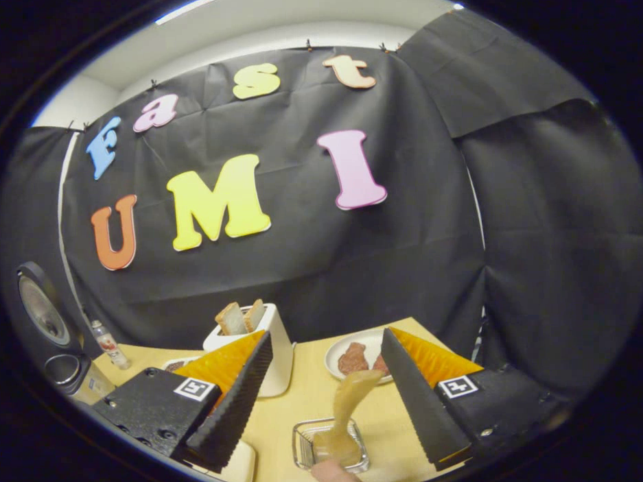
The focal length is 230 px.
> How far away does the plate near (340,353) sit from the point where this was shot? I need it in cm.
45.6 centimeters
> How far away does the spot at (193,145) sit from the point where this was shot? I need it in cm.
65.5 centimeters
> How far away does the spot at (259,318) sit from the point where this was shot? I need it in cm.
42.1 centimeters
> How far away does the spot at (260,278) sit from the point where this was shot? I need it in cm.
65.4 centimeters
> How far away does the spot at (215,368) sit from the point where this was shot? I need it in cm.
8.6 centimeters
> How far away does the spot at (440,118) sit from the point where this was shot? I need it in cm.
68.2 centimeters
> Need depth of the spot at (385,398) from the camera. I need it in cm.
28.3 centimeters
